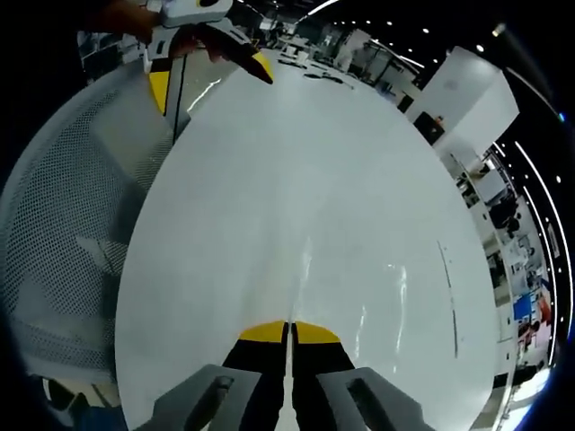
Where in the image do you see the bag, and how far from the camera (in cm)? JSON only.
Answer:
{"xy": [303, 262], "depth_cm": 22.0}

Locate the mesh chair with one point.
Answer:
(72,224)

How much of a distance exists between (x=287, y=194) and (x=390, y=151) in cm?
44.3

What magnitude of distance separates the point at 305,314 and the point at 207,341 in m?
0.107

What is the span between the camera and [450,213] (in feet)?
1.613

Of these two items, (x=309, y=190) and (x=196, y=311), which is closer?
(x=196, y=311)

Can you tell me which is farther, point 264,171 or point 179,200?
point 264,171

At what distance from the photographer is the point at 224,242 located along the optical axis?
0.654 ft

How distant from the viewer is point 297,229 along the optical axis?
0.786 ft

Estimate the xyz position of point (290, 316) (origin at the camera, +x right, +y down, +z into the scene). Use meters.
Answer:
(0.002, 0.090, 0.185)

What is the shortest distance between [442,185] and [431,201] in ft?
0.931

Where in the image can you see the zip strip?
(455,334)

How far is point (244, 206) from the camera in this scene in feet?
0.752

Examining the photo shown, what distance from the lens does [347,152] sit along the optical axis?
1.244ft

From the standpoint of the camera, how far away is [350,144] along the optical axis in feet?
1.333

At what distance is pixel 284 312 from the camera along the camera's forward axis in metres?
0.186

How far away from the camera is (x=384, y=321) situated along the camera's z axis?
0.713 ft

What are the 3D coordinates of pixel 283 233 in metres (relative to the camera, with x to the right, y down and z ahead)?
(-0.006, 0.002, 0.230)

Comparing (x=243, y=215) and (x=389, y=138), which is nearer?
(x=243, y=215)

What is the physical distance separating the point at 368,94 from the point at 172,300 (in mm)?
1402
